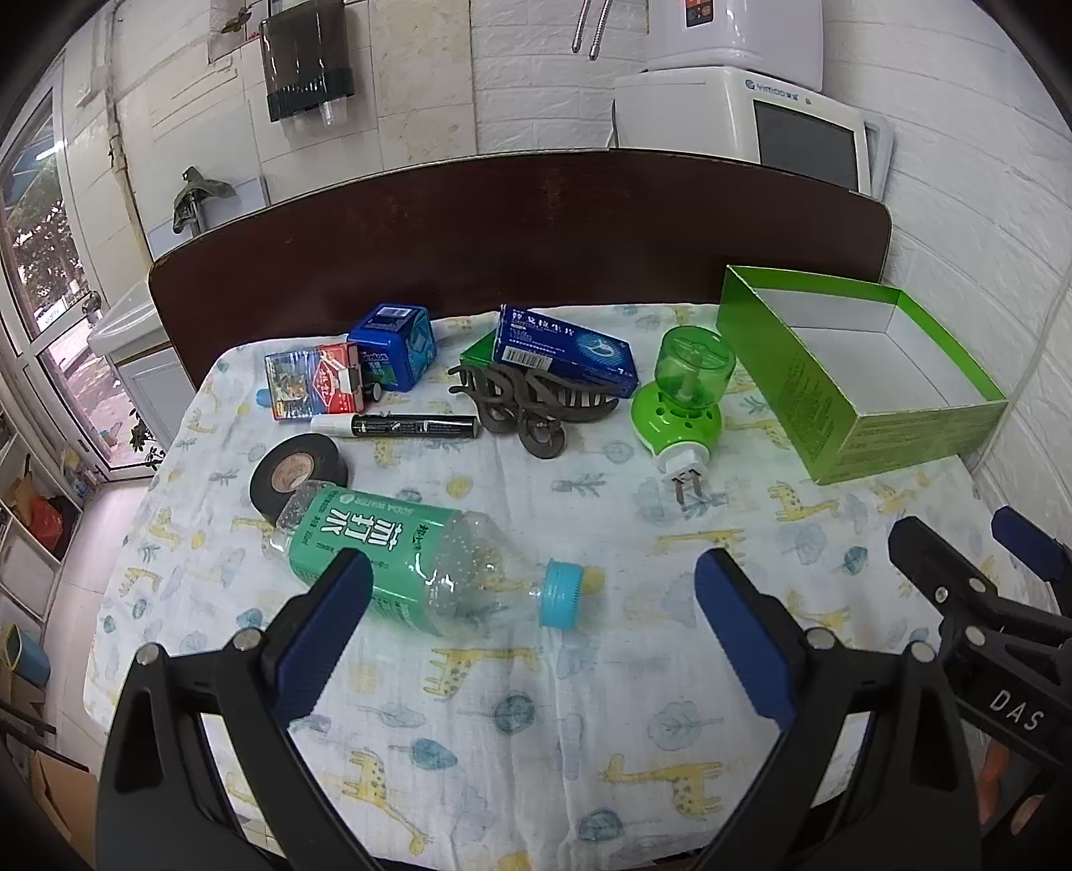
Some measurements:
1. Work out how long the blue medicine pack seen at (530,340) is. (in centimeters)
I'd guess 10.6cm.
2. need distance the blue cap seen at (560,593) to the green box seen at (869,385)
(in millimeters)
Estimated: 366mm.
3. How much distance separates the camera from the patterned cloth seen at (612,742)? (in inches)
The depth is 5.6in.
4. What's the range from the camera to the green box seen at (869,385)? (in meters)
Somewhere near 0.305m.
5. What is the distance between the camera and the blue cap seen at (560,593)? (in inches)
Close to 6.3in.
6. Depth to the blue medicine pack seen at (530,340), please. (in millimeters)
I'd estimate 279mm.
